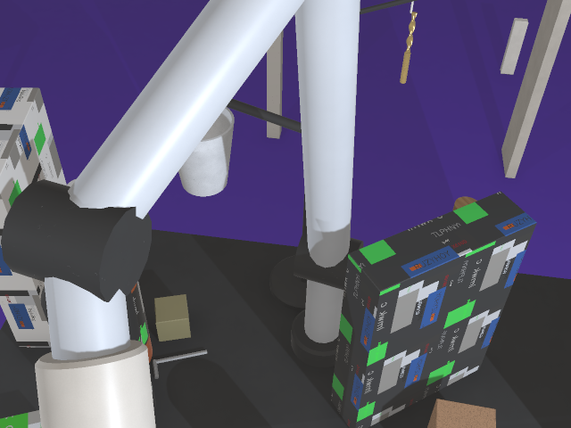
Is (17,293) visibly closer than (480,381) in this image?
Yes

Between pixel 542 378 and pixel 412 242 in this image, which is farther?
pixel 542 378

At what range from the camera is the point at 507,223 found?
701mm

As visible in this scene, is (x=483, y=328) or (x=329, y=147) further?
(x=483, y=328)

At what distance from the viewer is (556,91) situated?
3000mm

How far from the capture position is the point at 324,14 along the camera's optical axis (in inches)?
18.68

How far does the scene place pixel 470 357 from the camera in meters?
0.85

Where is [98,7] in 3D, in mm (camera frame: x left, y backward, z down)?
(965, -3480, -1067)

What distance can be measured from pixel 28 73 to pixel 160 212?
113.5 centimetres

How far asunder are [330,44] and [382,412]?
19.67 inches

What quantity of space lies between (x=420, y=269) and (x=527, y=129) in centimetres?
193.2

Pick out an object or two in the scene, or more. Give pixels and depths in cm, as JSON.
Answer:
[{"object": "hex key", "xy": [174, 358], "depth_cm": 89.5}, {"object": "block", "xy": [172, 317], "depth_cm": 89.5}]

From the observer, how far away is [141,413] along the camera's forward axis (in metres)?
0.41

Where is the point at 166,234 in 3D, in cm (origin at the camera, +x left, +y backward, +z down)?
(18.8, -106.5, 3.2)

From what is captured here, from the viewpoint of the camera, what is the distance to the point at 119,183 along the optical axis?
40.2cm

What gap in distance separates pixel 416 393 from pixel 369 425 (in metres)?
0.07

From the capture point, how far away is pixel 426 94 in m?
2.97

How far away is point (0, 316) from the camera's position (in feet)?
6.76
